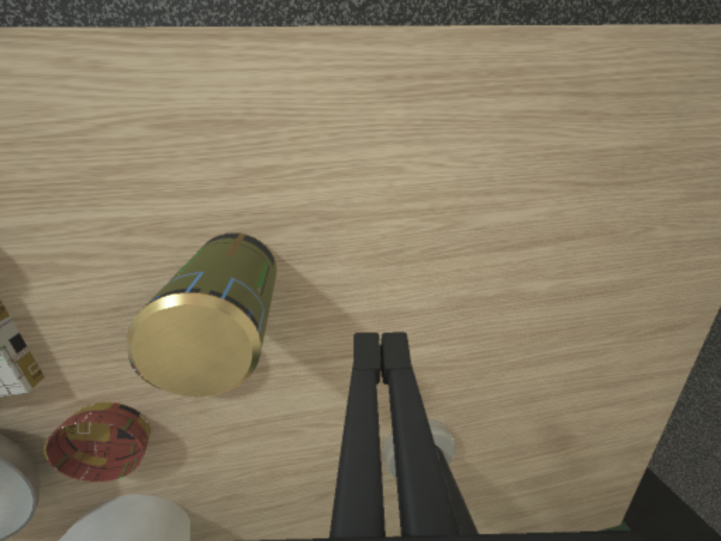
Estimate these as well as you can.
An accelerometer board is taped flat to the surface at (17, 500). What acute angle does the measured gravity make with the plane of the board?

44°

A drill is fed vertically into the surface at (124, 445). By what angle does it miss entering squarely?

0°

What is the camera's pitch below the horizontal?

66°

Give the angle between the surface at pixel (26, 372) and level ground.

89°

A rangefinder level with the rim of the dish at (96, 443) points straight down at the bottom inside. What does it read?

22 mm

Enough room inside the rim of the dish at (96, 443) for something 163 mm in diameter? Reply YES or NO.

NO

